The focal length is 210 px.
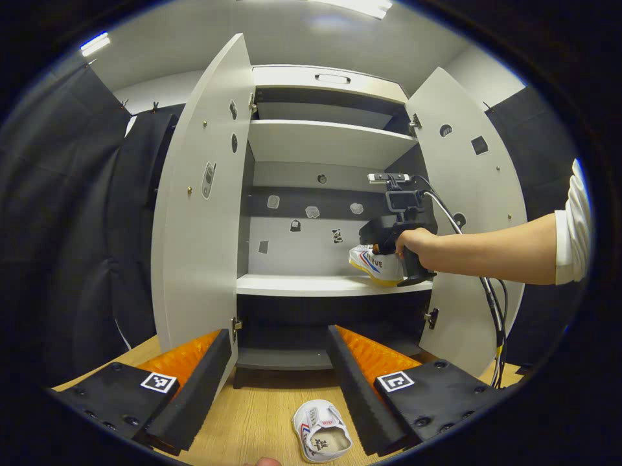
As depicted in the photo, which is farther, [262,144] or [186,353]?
[262,144]

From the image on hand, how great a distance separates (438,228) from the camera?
44.0 cm

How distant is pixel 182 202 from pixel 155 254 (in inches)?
2.53

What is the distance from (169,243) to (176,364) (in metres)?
0.114

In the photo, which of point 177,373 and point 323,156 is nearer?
point 177,373

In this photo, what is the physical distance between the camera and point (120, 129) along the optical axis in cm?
63.7

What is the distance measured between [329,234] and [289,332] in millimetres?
394

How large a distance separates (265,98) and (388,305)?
909mm

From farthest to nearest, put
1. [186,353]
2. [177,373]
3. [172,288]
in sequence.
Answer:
[172,288], [186,353], [177,373]

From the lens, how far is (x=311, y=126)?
495mm

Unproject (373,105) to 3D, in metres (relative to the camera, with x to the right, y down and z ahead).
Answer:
(0.230, -0.478, 0.546)

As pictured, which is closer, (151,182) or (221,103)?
(221,103)

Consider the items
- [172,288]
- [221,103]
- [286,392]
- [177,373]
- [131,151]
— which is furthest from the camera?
[131,151]

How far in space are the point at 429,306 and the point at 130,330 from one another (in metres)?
1.211

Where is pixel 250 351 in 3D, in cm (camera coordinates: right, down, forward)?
(-13.3, 32.5, 40.4)

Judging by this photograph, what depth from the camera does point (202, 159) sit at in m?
0.205

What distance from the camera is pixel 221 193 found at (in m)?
0.294

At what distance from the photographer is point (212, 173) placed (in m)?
0.245

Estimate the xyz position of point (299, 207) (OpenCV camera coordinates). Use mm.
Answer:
(-40, -101, 717)

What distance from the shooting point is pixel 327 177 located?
0.737 meters

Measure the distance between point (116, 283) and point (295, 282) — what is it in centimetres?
85.0

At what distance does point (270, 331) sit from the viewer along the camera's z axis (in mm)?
546

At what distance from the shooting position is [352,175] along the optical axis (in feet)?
2.460
